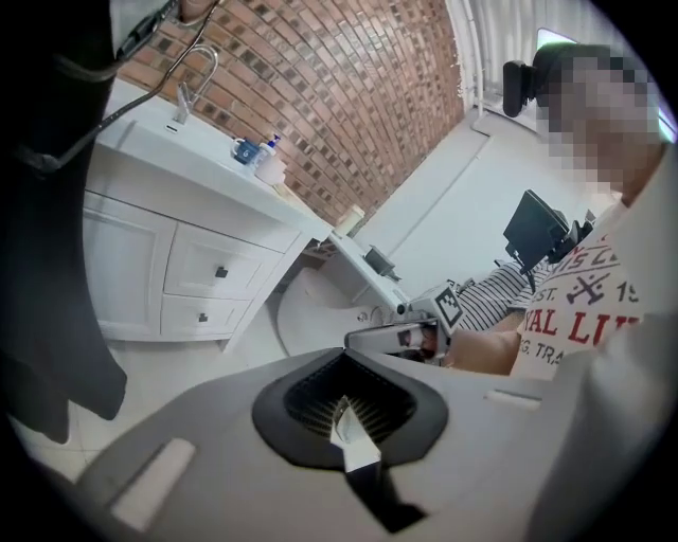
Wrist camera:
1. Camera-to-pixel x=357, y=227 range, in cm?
147.0 cm
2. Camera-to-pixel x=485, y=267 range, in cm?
92.5 cm
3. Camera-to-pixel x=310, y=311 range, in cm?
88.2 cm
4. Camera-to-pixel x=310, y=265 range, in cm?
130.8 cm
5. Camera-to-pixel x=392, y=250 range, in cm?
131.4 cm
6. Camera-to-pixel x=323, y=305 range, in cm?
87.7 cm
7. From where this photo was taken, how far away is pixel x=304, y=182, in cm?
86.1 cm
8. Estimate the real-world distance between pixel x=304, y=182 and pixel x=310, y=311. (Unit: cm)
75.5 cm
